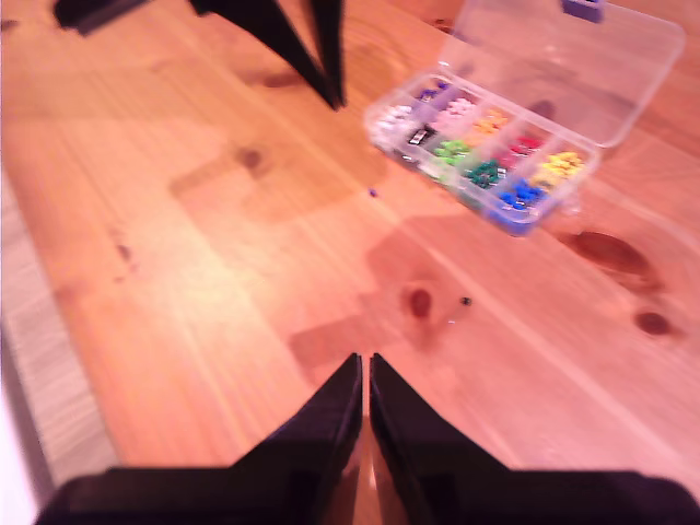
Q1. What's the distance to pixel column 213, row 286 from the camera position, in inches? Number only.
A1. 10.6

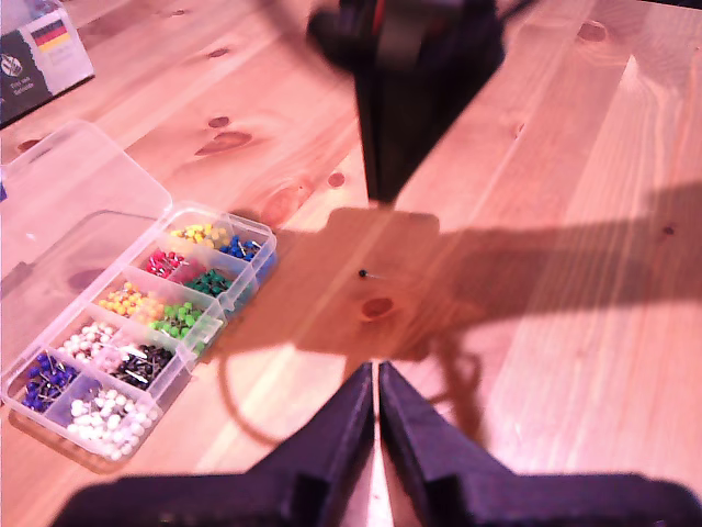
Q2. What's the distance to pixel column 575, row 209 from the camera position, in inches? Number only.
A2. 11.2

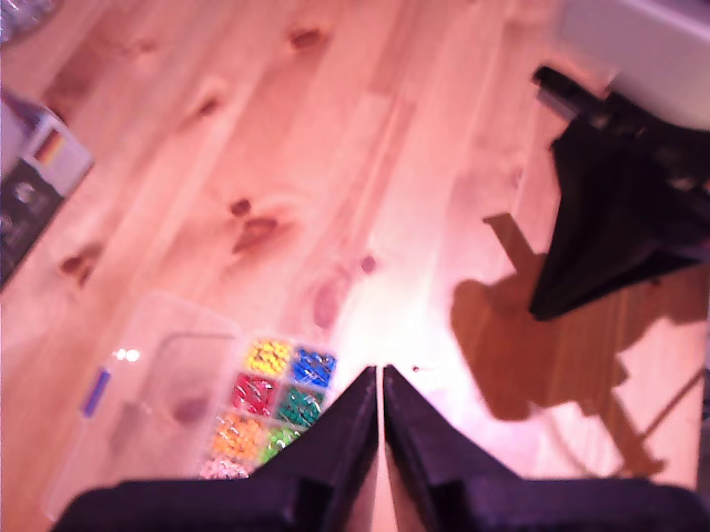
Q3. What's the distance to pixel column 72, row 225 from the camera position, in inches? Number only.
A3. 15.0

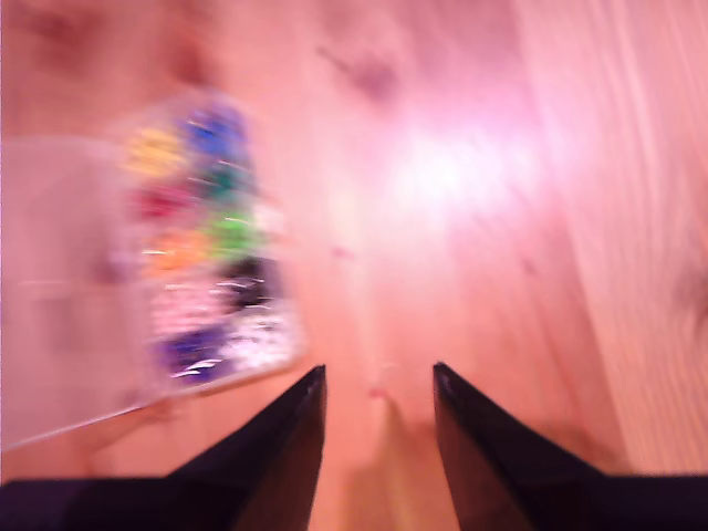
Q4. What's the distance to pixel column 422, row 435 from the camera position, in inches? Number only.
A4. 7.2

